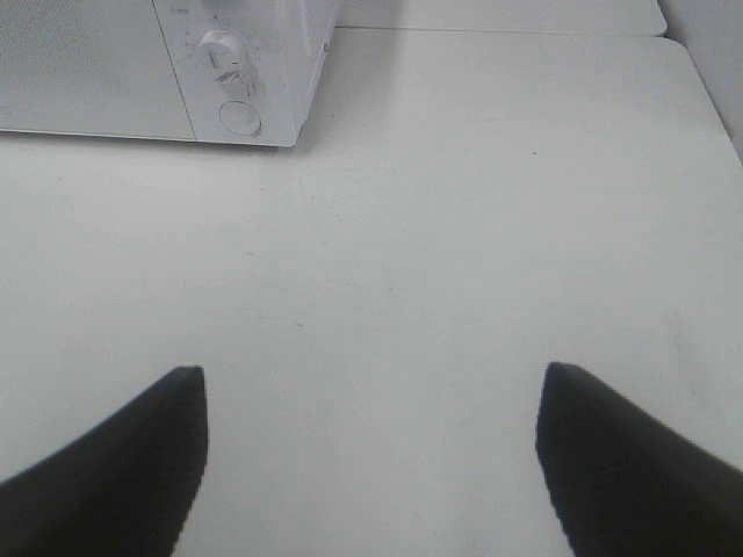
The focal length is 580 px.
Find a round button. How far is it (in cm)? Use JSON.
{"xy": [240, 118], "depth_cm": 50.6}
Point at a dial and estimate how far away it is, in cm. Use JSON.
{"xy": [223, 55], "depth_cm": 44.2}
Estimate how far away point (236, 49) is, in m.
0.442
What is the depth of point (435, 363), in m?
0.395
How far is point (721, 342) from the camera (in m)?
0.403
